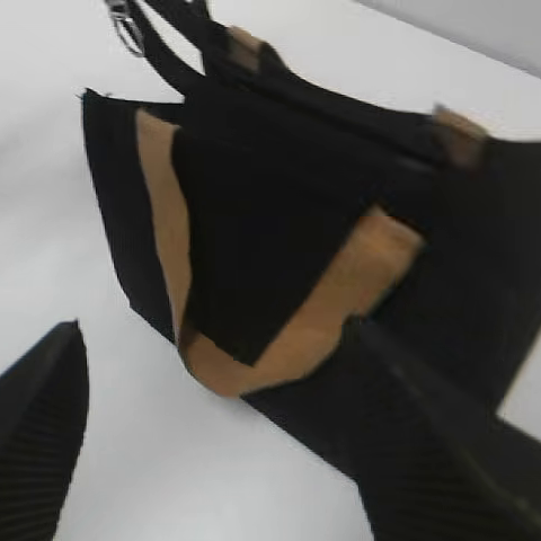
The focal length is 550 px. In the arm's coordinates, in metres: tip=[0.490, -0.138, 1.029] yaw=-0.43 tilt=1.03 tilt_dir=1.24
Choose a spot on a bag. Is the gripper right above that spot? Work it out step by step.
Bag: pixel (276, 207)
Spot straight below the gripper: (274, 527)
Gap right in the picture ≈ 0.019 m
Gap up in the picture ≈ 0.115 m
Picture right, in the arm's axes = (cos(yaw), sin(yaw)) = (cos(-0.43), sin(-0.43)) = (0.909, -0.417)
Picture up, in the arm's axes = (-sin(yaw), cos(yaw)) = (0.417, 0.909)
Move = gap right × picture right + gap up × picture up = 0.019 × (0.909, -0.417) + 0.115 × (0.417, 0.909) = (0.065, 0.097) m
Target = tip + move = (0.490, -0.138) + (0.065, 0.097) = (0.555, -0.041) m
Length of the move = √(0.065² + 0.097²) = 0.117 m
Lined up (within 0.02 m)? 0.117 ≥ 0.02, so no
